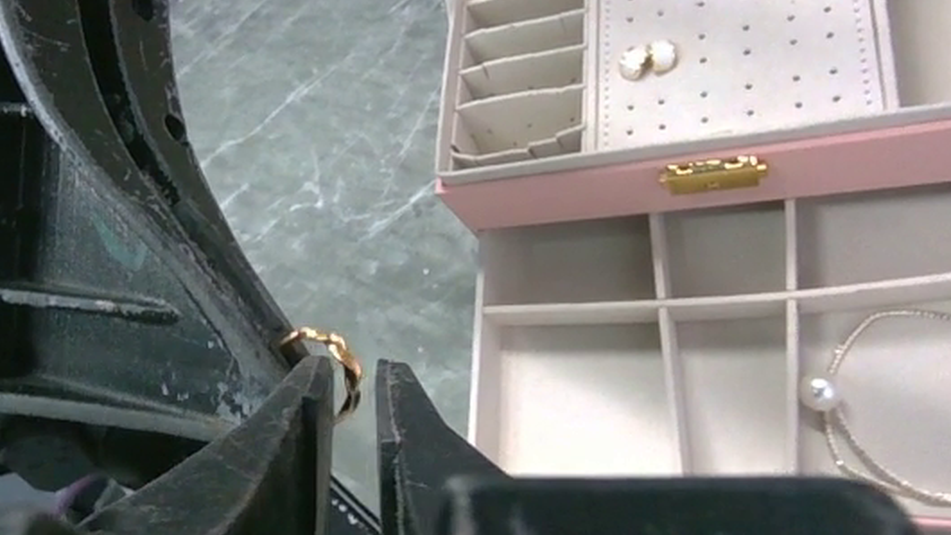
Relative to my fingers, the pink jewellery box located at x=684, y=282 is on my right.
